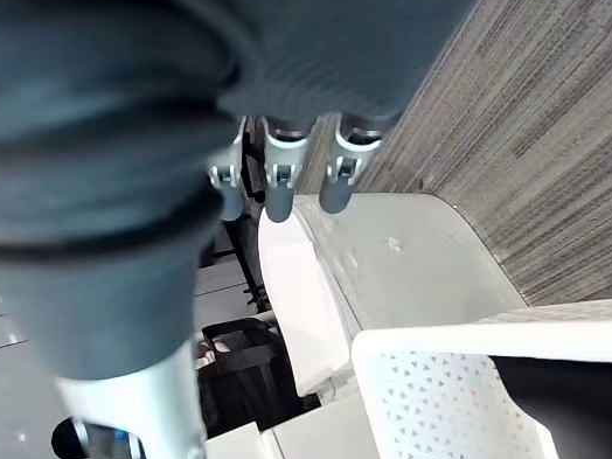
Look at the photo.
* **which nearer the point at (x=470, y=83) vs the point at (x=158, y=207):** The point at (x=158, y=207).
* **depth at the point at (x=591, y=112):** 601 mm.
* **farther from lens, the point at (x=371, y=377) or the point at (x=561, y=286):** The point at (x=561, y=286).
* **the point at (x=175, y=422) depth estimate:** 60 mm.
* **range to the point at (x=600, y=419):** 218 mm.
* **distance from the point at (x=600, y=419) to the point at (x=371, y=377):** 137 mm.
